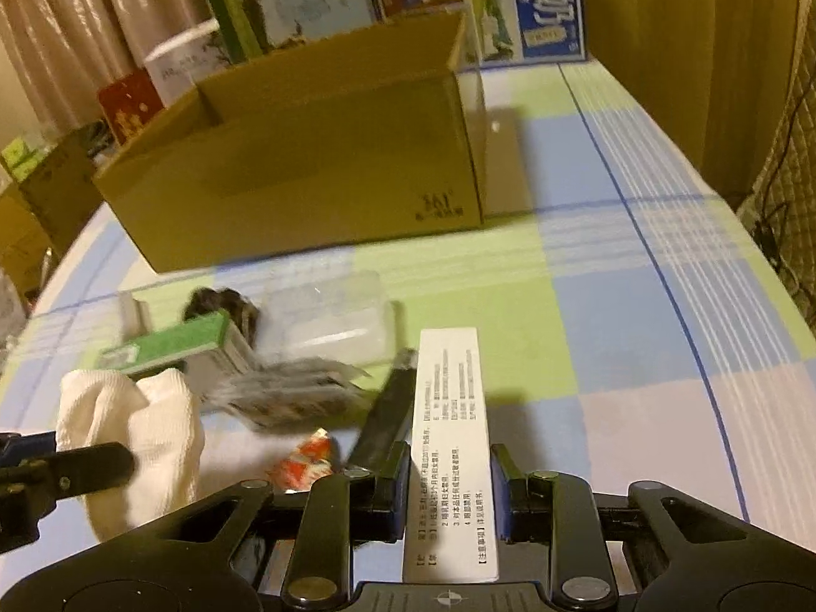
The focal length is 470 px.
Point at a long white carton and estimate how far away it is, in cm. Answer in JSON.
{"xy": [450, 410], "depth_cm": 14.4}
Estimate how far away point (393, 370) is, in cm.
27.3
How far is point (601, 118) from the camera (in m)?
0.443
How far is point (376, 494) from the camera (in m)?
0.096
